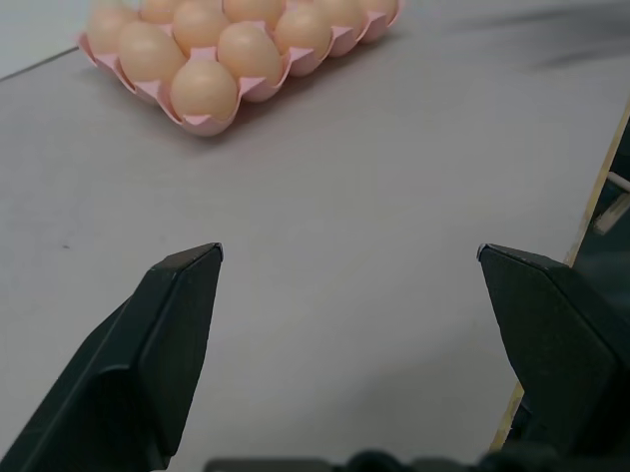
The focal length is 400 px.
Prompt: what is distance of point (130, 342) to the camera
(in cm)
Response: 6.1 cm

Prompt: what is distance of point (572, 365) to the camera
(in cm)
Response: 6.7 cm

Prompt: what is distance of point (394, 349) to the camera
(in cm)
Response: 16.4 cm

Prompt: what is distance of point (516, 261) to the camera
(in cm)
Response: 8.7 cm

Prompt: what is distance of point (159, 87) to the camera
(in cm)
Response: 23.6 cm

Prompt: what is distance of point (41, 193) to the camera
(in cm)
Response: 21.7 cm

